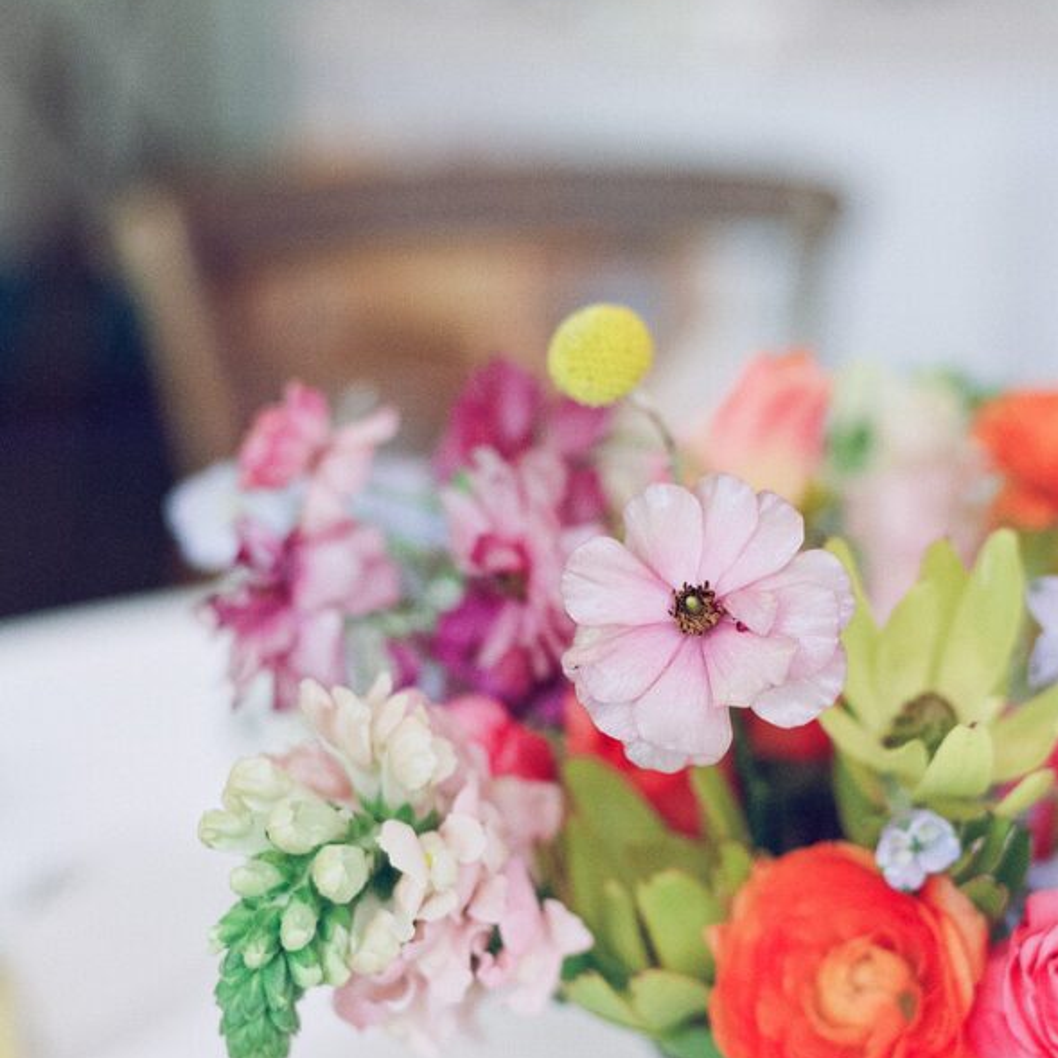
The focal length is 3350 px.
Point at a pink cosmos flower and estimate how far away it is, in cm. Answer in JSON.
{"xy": [701, 622], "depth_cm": 65.5}
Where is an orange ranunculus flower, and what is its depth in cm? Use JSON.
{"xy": [850, 1006], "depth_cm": 70.1}
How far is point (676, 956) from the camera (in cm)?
75.0
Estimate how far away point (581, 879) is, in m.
0.76
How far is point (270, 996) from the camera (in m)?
0.67
